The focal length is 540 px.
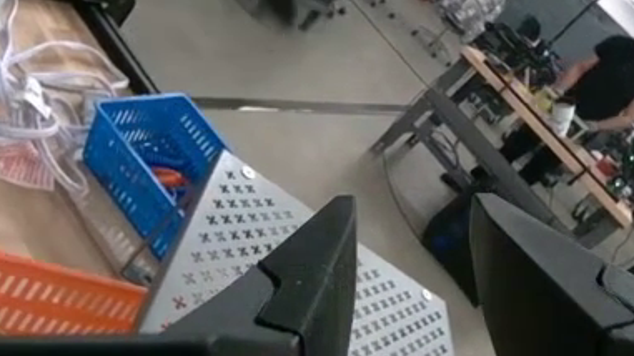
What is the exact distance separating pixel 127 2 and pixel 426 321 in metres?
0.506

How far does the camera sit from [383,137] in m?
3.316

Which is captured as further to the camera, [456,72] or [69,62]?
[456,72]

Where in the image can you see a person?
(628, 70)

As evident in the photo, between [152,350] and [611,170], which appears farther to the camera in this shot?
[611,170]

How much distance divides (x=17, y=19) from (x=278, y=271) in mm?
576

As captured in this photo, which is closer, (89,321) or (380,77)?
(89,321)

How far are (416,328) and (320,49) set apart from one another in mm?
3678

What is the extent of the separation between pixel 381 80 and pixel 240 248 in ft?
13.848

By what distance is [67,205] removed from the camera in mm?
448

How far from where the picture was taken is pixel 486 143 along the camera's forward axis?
2.889 meters

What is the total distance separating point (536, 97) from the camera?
3.011 meters

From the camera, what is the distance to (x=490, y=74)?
2.802 meters

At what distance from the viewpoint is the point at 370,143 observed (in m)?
3.362

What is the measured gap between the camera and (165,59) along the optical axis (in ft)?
8.055

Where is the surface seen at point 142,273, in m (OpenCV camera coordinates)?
(-0.135, 0.074, 0.450)

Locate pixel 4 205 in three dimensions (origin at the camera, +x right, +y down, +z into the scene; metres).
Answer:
(-0.221, 0.018, 0.412)

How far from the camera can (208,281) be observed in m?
0.293
